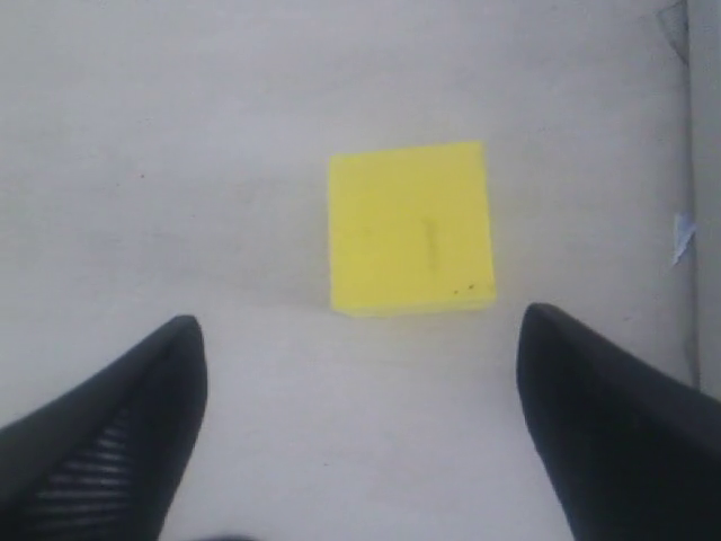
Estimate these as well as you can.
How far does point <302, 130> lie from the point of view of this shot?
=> Approx. 30.1 cm
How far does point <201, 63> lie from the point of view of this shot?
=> Approx. 32.1 cm
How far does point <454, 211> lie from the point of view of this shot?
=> Approx. 21.7 cm
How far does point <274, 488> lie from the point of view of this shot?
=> Approx. 25.3 cm
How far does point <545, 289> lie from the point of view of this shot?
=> Approx. 26.1 cm
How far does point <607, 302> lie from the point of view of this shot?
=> Approx. 25.6 cm
